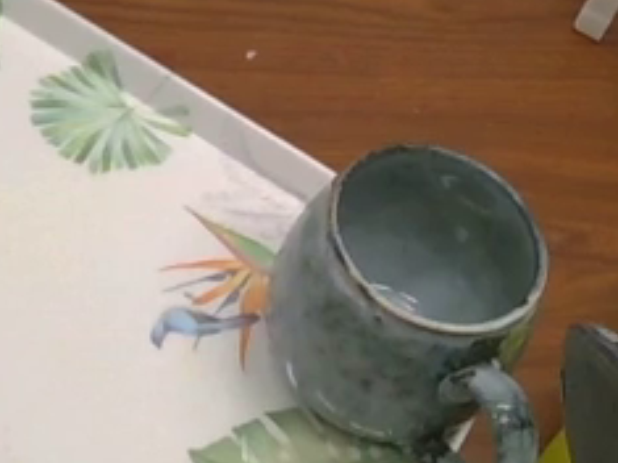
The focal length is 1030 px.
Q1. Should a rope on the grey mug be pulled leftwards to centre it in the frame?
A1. Yes.

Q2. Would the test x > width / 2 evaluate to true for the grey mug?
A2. Yes.

